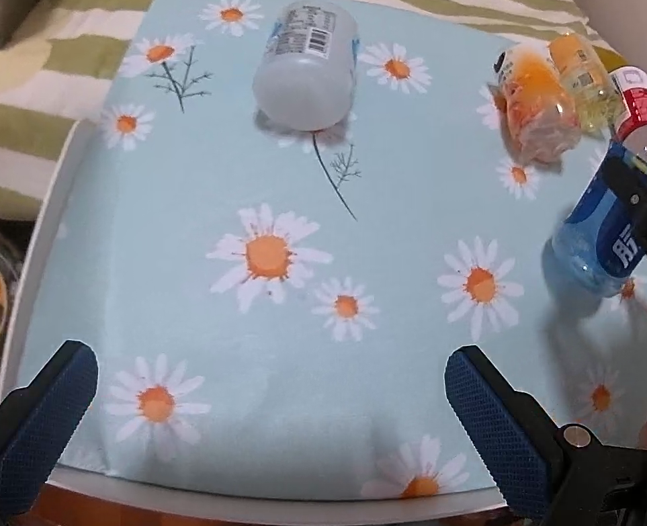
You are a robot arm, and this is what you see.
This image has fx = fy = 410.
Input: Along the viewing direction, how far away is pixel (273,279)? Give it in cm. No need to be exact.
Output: The camera is 23cm from pixel (273,279).
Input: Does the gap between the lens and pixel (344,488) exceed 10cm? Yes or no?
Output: yes
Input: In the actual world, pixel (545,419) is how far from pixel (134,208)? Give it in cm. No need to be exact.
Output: Straight line: 23cm.
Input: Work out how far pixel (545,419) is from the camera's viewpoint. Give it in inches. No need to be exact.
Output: Approximately 3in.
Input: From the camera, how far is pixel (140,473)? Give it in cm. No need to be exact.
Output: It's roughly 17cm from the lens.
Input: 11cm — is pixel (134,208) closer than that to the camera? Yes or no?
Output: no
